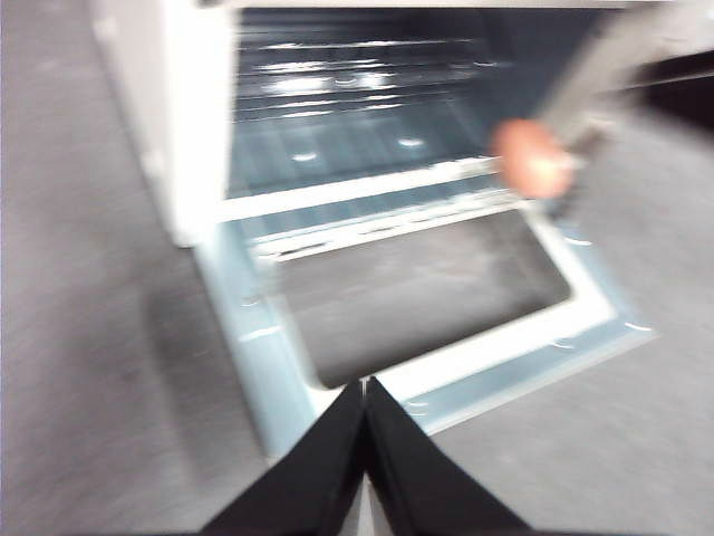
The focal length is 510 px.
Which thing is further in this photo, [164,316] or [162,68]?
[164,316]

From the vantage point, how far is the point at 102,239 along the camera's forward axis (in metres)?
0.338

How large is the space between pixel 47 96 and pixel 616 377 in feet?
1.613

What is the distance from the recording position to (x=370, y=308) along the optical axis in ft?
1.226

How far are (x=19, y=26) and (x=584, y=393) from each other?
535 mm

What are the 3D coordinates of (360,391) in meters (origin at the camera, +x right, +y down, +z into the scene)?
(-0.001, 0.027, 0.111)

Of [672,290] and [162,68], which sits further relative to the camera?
[672,290]

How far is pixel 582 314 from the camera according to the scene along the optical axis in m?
0.422

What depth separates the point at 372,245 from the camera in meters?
0.403

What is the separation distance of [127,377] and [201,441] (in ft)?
0.189

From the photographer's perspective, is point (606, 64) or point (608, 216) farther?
point (608, 216)

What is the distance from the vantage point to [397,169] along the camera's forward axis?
43.1 centimetres

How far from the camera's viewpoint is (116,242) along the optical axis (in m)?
0.339

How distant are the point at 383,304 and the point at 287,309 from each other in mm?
73

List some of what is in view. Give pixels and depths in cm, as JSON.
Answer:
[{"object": "egg", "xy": [529, 155], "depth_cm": 37.8}, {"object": "lowered oven door", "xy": [470, 367], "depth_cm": 35.3}]

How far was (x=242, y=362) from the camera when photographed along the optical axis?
1.063 feet

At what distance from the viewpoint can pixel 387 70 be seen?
1.506ft

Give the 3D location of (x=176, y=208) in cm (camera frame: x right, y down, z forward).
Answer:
(-10.8, -3.5, 29.2)
